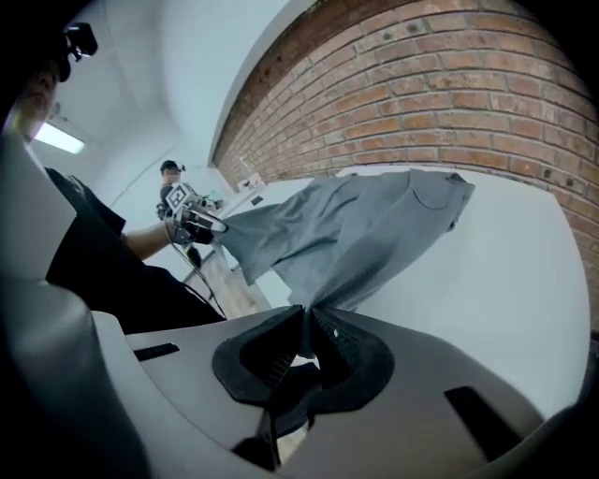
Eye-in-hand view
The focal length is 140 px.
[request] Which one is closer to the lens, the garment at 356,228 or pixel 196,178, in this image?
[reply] the garment at 356,228
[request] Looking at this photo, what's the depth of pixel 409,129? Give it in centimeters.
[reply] 34.6cm
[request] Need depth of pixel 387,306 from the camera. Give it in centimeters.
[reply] 17.3cm
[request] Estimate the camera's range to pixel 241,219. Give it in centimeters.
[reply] 35.7cm
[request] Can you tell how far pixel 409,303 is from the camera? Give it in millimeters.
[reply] 161mm
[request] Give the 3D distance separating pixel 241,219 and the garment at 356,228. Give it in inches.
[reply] 11.3in
